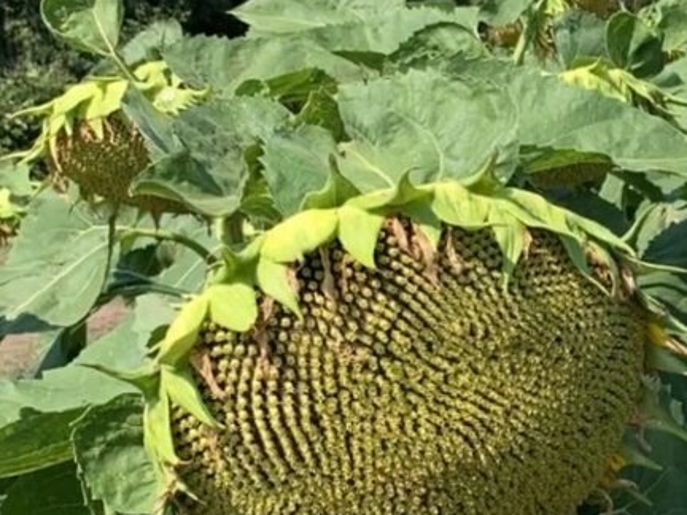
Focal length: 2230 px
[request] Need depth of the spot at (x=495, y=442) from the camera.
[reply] 103.1 centimeters
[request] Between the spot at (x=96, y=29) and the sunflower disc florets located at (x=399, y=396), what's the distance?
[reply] 45.3 centimeters
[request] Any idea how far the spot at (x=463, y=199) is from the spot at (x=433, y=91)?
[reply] 9.9 centimeters
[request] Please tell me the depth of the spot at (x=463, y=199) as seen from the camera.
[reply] 102.3 centimeters
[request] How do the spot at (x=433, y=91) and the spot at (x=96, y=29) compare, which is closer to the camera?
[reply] the spot at (x=433, y=91)
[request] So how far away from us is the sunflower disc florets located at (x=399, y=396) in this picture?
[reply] 101.3 centimeters
